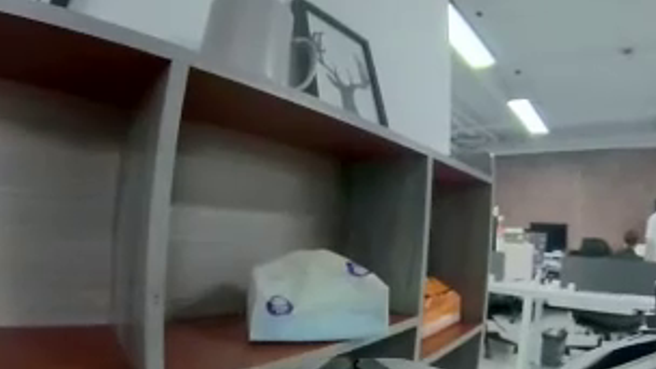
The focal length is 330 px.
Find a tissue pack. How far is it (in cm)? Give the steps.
Location: (320, 296)
Edge pixels: (318, 249), (318, 342)
Size in pixels = 342 - 249 = 93 px
Physical size ≈ 8.6 cm
Depth = focal length * physical size / size in pixels = 330 * 8.6 / 93 = 30.5 cm
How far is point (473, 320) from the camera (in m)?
0.583
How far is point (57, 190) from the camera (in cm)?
22.3
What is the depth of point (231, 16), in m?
0.249
